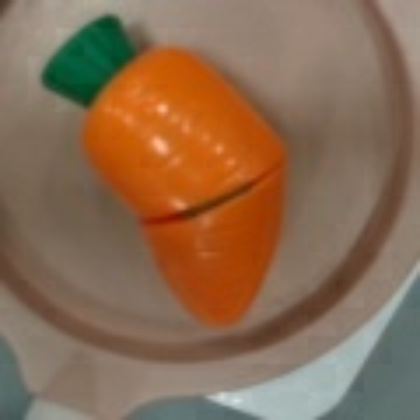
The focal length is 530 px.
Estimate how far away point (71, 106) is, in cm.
13.3
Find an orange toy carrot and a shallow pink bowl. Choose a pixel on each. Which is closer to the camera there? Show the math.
Orange toy carrot: at (187, 180), depth ≈ 11.0 cm
Shallow pink bowl: at (369, 264), depth ≈ 14.2 cm
Comparison: 11.0 < 14.2
Closer: orange toy carrot
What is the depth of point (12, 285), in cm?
14.0
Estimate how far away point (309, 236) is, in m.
0.14
